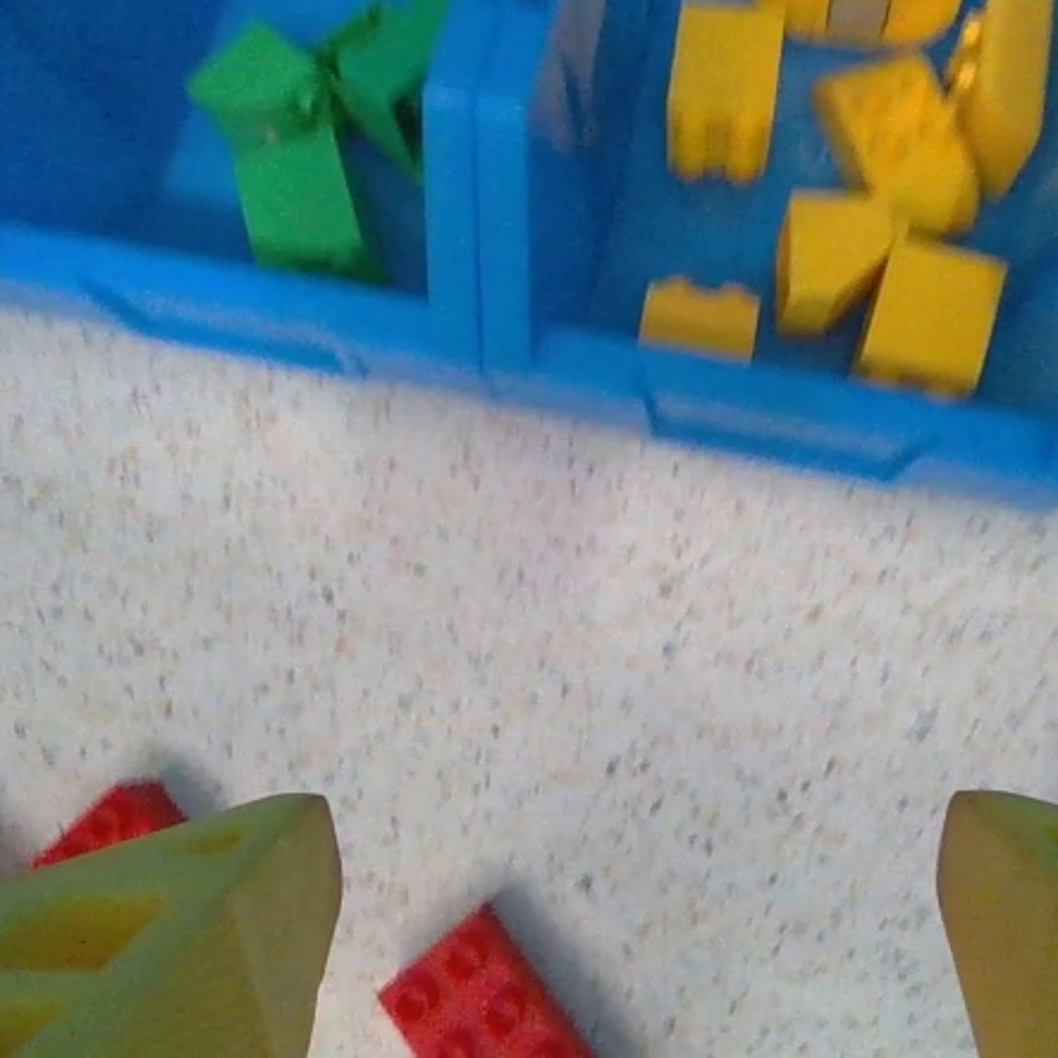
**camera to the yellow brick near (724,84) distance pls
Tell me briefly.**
It's about 27.6 cm away.

